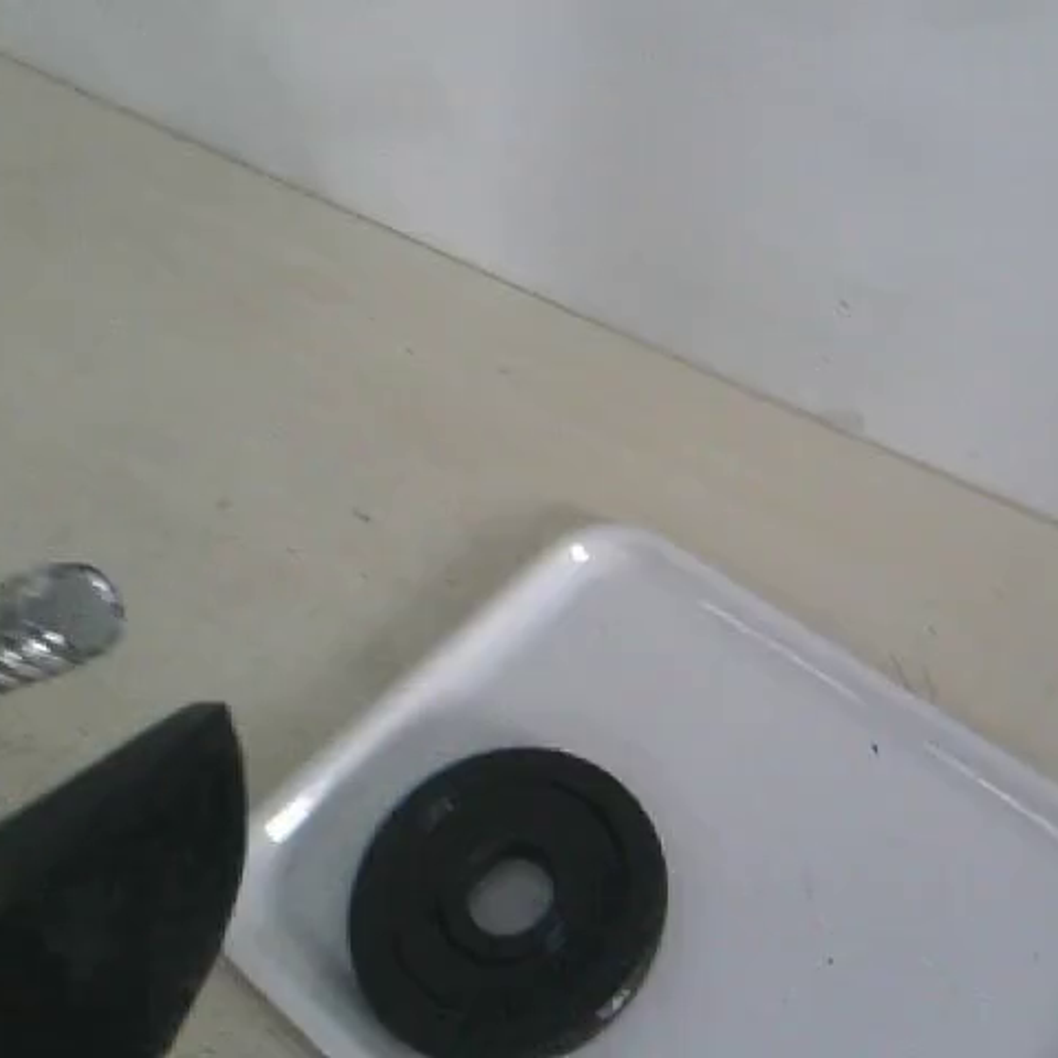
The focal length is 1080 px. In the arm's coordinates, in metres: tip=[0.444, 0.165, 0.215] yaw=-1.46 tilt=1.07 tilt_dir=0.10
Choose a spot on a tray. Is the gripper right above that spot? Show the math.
Tray: pixel (869, 862)
Where the gripper would land: below the picture
Gap right in the picture ≈ 0.071 m
Gap up in the picture ≈ 0.081 m
Picture right, in the arm's axes = (cos(yaw), sin(yaw)) = (cos(-1.46), sin(-1.46)) = (0.111, -0.994)
Picture up, in the arm's axes = (-sin(yaw), cos(yaw)) = (0.994, 0.111)
Move = gap right * picture right + gap up * picture up = 0.071 * (0.111, -0.994) + 0.081 * (0.994, 0.111) = (0.088, -0.062) m
New position = tip + move = (0.444, 0.165) + (0.088, -0.062) = (0.532, 0.103) m
Length of the move = sqrt(0.088^2 + (-0.062)^2) = 0.108 m
Lined up (within 0.02 m)? 0.108 >= 0.02, so no
